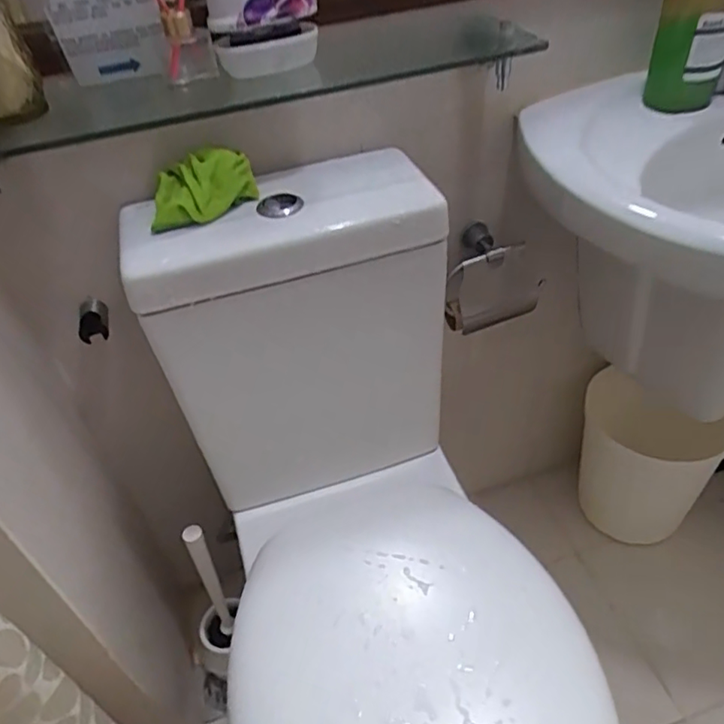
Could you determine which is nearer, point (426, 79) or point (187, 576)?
point (426, 79)

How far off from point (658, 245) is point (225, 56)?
0.431 metres

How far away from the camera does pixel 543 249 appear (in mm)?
768

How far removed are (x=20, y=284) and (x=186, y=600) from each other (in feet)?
2.048

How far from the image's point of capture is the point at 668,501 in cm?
103.1

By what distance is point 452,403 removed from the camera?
3.324 feet

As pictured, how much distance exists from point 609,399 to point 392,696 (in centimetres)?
64.5

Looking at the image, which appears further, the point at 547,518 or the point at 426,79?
the point at 547,518

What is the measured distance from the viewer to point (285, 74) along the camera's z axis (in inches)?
21.88

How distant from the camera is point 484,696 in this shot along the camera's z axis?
567mm

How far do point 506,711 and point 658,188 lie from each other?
0.609 meters

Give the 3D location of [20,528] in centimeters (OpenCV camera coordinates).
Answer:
(-30.4, 14.8, 53.5)

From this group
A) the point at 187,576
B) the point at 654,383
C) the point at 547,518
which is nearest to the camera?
the point at 654,383

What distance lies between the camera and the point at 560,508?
4.151ft

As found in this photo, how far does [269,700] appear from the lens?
0.603 meters

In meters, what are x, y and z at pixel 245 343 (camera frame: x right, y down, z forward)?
(-0.134, -0.021, 0.696)

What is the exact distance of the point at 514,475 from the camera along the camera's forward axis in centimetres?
124.7

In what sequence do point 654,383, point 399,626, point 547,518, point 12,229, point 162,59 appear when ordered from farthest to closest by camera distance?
point 547,518 > point 654,383 > point 12,229 > point 399,626 > point 162,59

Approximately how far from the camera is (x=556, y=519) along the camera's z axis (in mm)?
1277

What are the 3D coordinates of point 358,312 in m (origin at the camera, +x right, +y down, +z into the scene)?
(-0.004, -0.054, 0.648)

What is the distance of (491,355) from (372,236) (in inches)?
16.02

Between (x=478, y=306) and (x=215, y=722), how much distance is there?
79.1cm
